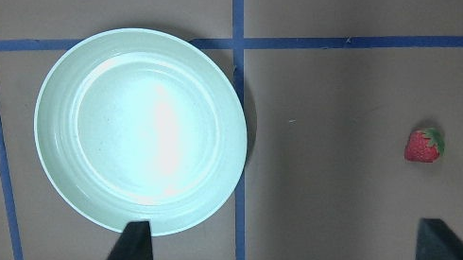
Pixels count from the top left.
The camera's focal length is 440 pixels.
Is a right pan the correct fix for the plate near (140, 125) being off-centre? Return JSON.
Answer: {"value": "no"}
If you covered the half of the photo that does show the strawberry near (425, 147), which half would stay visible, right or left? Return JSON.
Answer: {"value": "left"}
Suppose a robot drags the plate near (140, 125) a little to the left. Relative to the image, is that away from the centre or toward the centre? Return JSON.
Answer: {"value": "away from the centre"}
